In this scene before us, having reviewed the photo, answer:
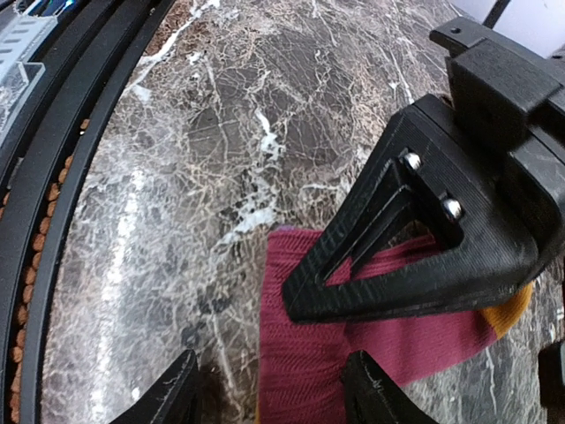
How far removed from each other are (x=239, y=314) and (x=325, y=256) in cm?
4.5

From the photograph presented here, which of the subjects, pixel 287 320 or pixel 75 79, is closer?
pixel 287 320

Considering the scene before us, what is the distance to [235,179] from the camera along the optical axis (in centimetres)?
13.9

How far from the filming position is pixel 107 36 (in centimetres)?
15.4

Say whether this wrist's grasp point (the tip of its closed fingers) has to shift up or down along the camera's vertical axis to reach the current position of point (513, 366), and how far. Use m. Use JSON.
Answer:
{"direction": "down", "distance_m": 0.050}

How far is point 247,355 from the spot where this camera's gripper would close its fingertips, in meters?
0.022

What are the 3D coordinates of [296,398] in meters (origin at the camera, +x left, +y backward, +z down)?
(-0.008, -0.093, 0.066)

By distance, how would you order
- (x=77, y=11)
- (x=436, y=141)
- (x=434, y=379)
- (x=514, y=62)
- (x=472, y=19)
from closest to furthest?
(x=514, y=62) < (x=436, y=141) < (x=434, y=379) < (x=77, y=11) < (x=472, y=19)

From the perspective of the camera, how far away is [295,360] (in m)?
0.098

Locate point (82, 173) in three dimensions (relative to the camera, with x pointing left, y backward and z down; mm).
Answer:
(89, -121, -18)

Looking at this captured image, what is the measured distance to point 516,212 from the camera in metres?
0.058

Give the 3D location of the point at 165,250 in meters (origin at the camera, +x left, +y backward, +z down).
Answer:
(0.045, -0.119, 0.016)

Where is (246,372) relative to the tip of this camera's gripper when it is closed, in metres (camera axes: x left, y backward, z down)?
(0.011, -0.015, 0.012)

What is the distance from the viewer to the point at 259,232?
133mm

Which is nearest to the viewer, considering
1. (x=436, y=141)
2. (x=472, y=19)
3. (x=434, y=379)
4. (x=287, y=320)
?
(x=436, y=141)

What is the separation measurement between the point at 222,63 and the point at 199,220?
0.101m

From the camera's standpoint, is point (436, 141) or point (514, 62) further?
point (436, 141)

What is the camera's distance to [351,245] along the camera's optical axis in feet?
0.338

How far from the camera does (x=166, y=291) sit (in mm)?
113

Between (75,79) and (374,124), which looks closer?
(75,79)

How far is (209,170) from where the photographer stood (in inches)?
5.43

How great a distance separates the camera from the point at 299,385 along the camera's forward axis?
9.5 cm

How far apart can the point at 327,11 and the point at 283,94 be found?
0.128 metres

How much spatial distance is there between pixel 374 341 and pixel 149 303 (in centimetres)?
9.6

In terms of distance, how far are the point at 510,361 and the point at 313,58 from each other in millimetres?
246

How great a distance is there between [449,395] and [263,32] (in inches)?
10.06

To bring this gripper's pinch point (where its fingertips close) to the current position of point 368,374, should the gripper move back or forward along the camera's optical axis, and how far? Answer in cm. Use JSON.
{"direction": "back", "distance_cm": 1.9}
